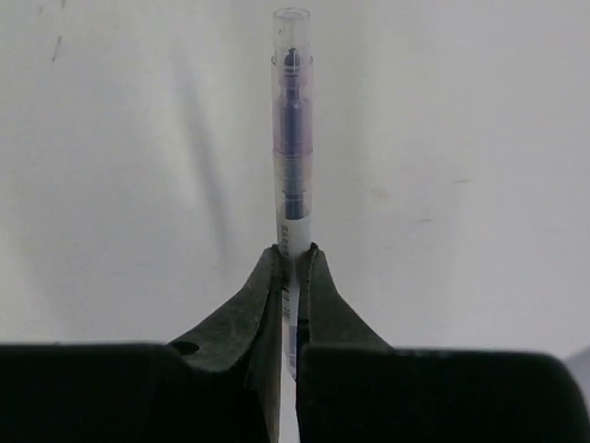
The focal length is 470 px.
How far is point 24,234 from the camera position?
0.722ft

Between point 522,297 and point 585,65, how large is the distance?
20.2 centimetres

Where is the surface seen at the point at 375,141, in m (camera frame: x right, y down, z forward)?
(0.045, -0.044, 0.256)

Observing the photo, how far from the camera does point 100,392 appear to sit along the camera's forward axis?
3.3 cm

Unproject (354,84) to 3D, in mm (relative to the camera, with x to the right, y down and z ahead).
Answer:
(30, -69, 232)

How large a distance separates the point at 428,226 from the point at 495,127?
75 millimetres

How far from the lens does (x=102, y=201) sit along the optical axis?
0.733 ft

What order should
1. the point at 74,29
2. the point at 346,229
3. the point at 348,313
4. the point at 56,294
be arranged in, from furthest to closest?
the point at 346,229 > the point at 56,294 > the point at 74,29 > the point at 348,313

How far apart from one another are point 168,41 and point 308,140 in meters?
0.082

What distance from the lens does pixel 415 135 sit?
0.862 feet

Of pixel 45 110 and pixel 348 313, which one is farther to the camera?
pixel 45 110

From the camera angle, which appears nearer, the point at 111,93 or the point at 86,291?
the point at 111,93

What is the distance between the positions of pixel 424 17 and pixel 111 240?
0.190 metres

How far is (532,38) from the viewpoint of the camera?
0.252 meters

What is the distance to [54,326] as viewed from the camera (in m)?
0.253

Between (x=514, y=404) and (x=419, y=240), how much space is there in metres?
0.290

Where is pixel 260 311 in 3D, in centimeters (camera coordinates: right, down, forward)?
(-0.7, 1.8, 9.5)

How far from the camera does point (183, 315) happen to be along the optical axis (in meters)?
0.279

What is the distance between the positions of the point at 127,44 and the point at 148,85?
0.018 meters

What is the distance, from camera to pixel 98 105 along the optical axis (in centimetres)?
19.9

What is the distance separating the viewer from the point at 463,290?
1.184ft

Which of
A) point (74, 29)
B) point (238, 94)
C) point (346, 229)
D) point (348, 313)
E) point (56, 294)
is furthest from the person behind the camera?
point (346, 229)

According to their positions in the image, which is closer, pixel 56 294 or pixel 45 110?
pixel 45 110
